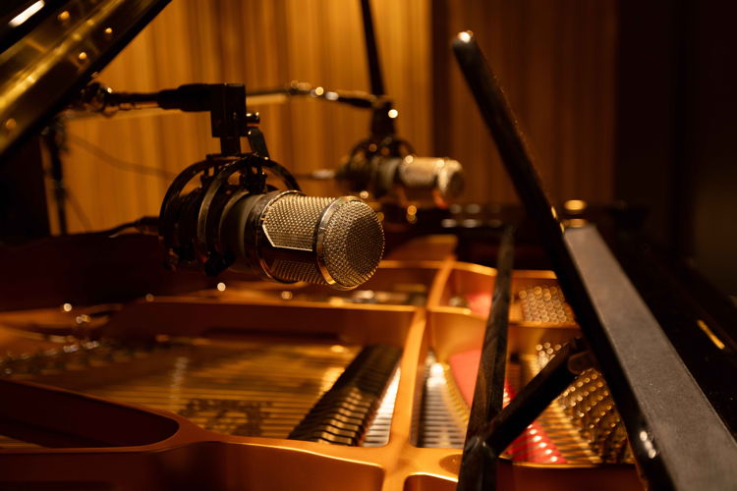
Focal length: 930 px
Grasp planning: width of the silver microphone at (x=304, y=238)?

Around 5.3 cm, I'd say.

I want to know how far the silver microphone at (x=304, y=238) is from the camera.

The silver microphone at (x=304, y=238) sits about 56.5 cm away.

